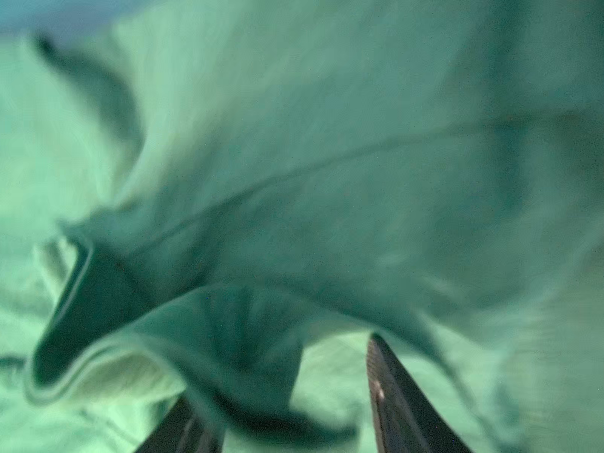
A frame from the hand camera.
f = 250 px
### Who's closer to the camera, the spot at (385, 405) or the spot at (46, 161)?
the spot at (385, 405)

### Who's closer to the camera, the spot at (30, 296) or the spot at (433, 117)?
the spot at (433, 117)

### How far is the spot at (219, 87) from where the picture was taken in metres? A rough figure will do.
~0.09m

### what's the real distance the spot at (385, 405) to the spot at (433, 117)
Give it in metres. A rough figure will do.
~0.09m

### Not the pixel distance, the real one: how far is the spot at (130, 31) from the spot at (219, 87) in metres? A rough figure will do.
~0.04m

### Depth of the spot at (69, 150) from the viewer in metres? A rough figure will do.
~0.10m

